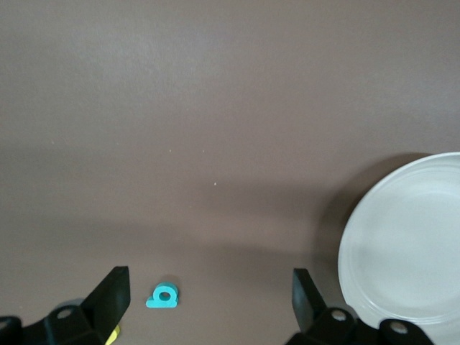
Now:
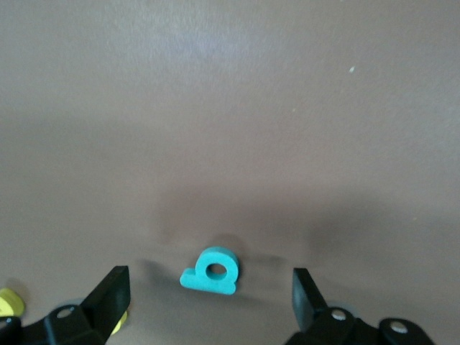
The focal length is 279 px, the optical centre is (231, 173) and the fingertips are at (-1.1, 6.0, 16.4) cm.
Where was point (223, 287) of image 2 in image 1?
[169, 304]
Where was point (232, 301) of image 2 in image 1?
[177, 310]
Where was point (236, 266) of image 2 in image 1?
[175, 292]
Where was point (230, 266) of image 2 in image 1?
[172, 293]
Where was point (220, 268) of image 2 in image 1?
[166, 294]
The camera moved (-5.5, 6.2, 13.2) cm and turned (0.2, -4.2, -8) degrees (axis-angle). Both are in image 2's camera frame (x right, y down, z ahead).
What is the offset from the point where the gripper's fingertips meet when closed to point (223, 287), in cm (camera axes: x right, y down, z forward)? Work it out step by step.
Match in image 1: (169, 304)
Lens distortion: small
Corrected for the turn = (169, 304) rotated by (-0.2, 4.2, 8) degrees = (173, 295)
Shift in x = 173 - 223 = -50 px
Pixels from centre = 173 - 231 = -58 px
Depth = (focal length × move right - pixels from centre × move ahead) / shift = (279 × (-5.5) - (-58) × 13.2) / (-50) = (-1534.5 - (-765.6)) / (-50) = -768.9 / (-50) = 15.4 cm
Right of the camera = (x - centre x) × depth / focal length = (223 - 231) × 15.4 / 279 = -0.4 cm
Down from the camera = (y - centre y) × depth / focal length = (287 - 173) × 15.4 / 279 = 6.3 cm
From the fingertips = (right, down, depth) - fingertips = (-0.4, 6.3, 15.4) - (-1.1, 6.0, 16.4) = (0.7, 0.3, -1.0) cm
If I closed now, would that point be between the fingertips? yes
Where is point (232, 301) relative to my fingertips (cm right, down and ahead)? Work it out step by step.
Match in image 1: (177, 310)
Lens distortion: small
Corrected for the turn = (177, 310) rotated by (-0.2, 4.2, 8) degrees = (180, 302)
Shift in x = 180 - 232 = -52 px
Pixels from centre = 180 - 231 = -51 px
Depth = (focal length × move right - pixels from centre × move ahead) / shift = (279 × (-5.5) - (-51) × 13.2) / (-52) = (-1534.5 - (-673.2)) / (-52) = -861.3 / (-52) = 16.6 cm
Right of the camera = (x - centre x) × depth / focal length = (232 - 231) × 16.6 / 279 = 0.1 cm
Down from the camera = (y - centre y) × depth / focal length = (301 - 173) × 16.6 / 279 = 7.6 cm
From the fingertips = (right, down, depth) - fingertips = (0.1, 7.6, 16.6) - (-1.1, 6.0, 16.4) = (1.2, 1.6, 0.2) cm
If I closed now, would that point be between the fingertips? maybe
